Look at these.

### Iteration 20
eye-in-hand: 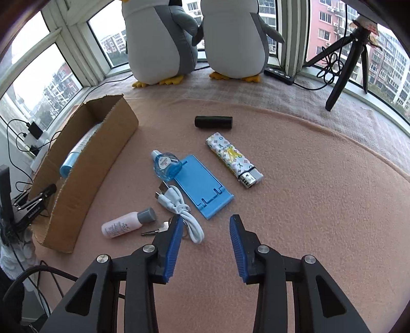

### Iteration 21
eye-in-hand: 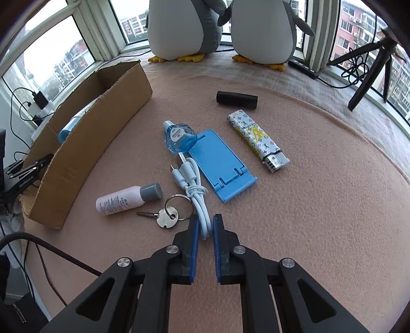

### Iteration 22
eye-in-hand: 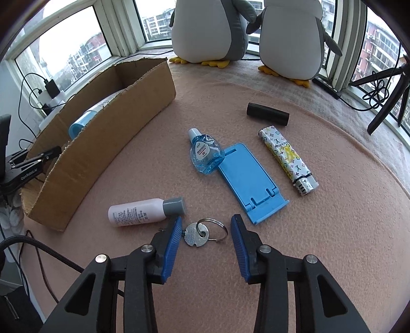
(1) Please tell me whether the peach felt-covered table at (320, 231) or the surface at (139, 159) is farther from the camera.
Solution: the surface at (139, 159)
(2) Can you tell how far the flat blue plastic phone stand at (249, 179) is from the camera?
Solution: 0.138 meters
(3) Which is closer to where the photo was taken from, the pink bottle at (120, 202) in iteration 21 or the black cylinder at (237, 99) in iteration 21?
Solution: the pink bottle
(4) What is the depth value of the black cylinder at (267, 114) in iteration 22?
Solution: 0.165 meters
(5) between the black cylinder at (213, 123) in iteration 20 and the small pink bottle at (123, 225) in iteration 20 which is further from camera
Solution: the black cylinder
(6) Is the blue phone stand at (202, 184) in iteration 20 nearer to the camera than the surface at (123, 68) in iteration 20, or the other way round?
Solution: the blue phone stand at (202, 184) in iteration 20
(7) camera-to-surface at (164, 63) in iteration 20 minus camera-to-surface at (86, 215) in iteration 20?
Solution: 0.076 meters
